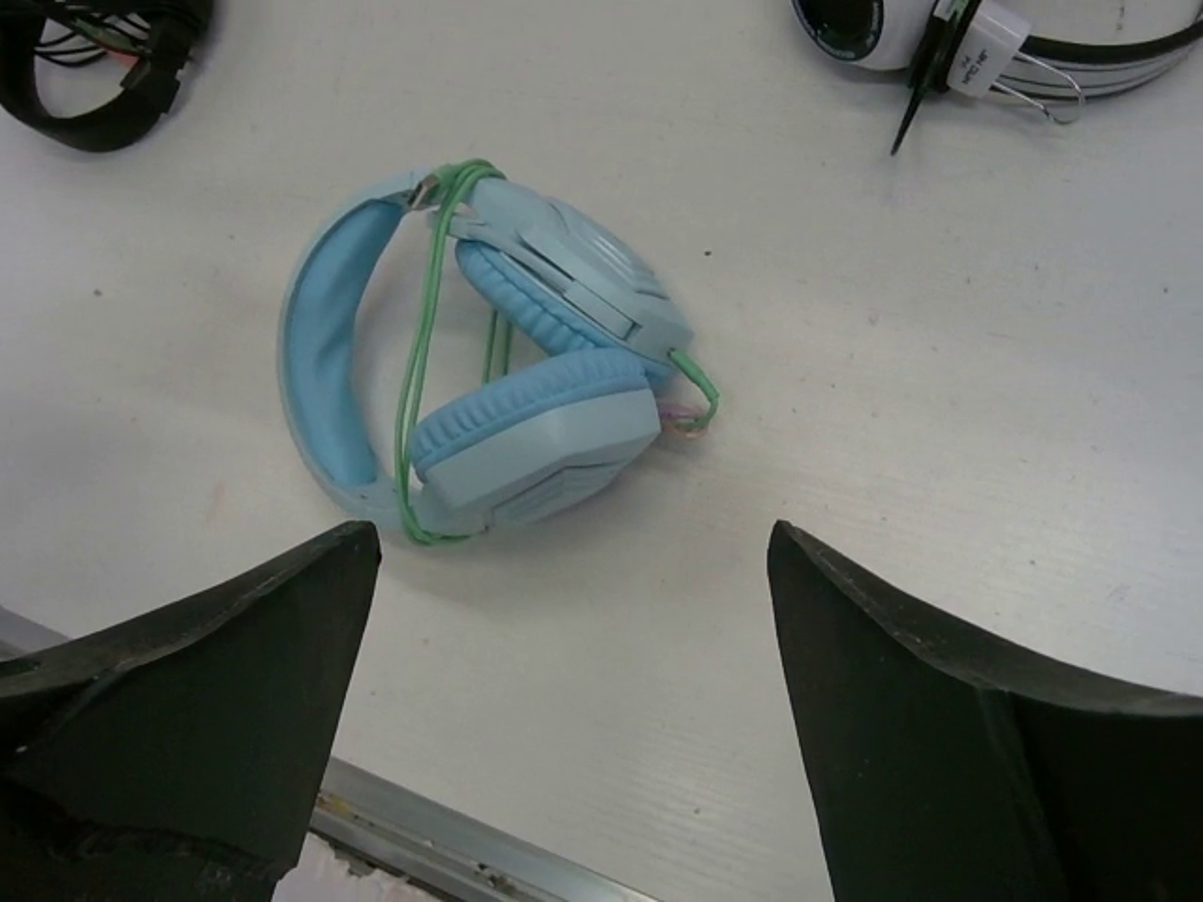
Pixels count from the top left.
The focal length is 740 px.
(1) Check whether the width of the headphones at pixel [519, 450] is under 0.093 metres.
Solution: no
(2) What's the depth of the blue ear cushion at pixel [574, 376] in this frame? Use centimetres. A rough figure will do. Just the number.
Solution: 29
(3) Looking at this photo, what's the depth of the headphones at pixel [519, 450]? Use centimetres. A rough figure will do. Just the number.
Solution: 28
